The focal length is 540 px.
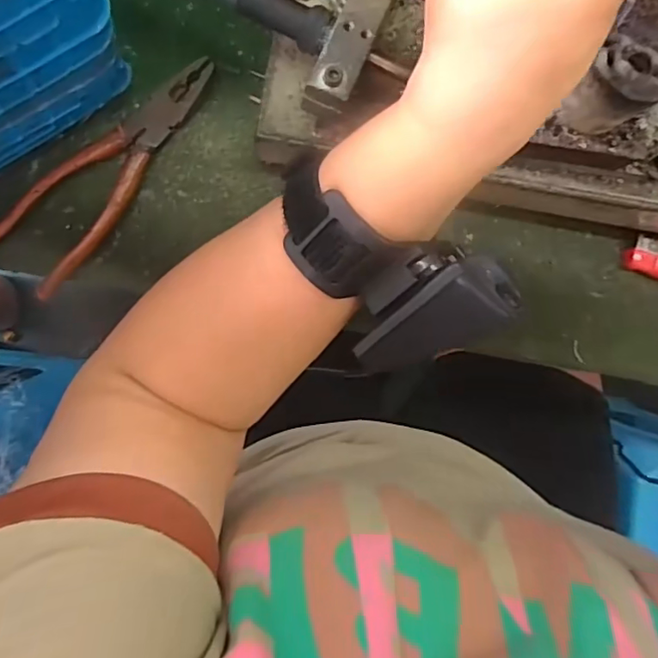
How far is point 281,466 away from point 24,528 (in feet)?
0.53

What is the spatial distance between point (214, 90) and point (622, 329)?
0.935 ft

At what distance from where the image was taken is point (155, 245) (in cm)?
31.0

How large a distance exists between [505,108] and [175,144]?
0.21 meters

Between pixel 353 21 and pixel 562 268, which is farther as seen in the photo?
pixel 562 268

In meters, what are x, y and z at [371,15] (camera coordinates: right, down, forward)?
(0.020, -0.148, 0.235)

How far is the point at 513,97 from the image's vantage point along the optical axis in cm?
16.7

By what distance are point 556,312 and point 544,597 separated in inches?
5.91

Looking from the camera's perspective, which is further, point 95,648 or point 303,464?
point 303,464

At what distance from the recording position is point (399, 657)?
0.722ft

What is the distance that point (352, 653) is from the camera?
20.6 cm

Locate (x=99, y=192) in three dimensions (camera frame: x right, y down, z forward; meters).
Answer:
(-0.143, -0.085, 0.309)

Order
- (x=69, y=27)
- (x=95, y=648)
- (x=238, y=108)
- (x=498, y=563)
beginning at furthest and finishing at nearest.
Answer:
(x=238, y=108) → (x=498, y=563) → (x=69, y=27) → (x=95, y=648)

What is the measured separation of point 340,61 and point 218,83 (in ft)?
0.39

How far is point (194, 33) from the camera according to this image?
314mm

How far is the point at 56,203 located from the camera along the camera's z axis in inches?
11.87

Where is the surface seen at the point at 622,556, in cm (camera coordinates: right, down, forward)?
(13.7, 10.3, 31.2)

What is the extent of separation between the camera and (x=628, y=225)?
34.4 cm

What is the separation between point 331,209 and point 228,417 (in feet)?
0.43

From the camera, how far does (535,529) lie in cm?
30.8

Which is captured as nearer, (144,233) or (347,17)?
(347,17)

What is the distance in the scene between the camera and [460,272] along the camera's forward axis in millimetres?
204

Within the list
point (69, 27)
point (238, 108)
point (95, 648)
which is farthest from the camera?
point (238, 108)
